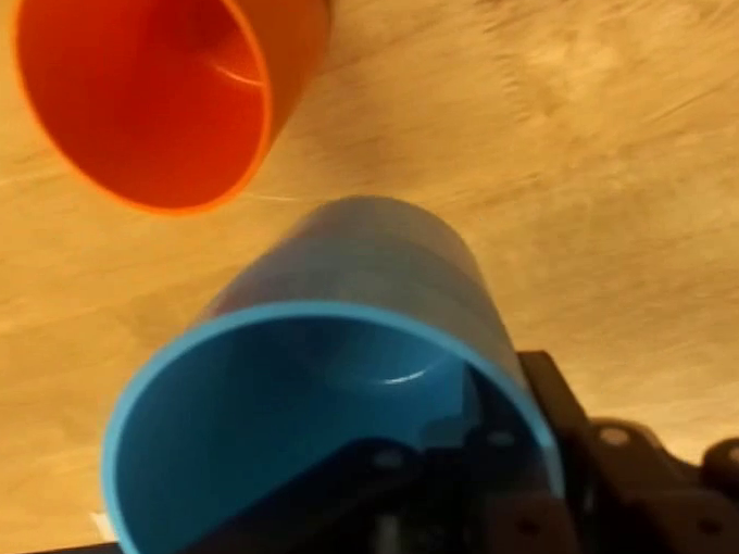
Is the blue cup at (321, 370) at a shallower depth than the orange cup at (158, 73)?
yes
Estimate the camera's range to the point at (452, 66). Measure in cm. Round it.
28 centimeters
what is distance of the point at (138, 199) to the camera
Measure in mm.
244 millimeters
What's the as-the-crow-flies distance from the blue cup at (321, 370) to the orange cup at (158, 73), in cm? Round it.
13 centimeters
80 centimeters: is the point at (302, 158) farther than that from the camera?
no
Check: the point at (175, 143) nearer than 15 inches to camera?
yes
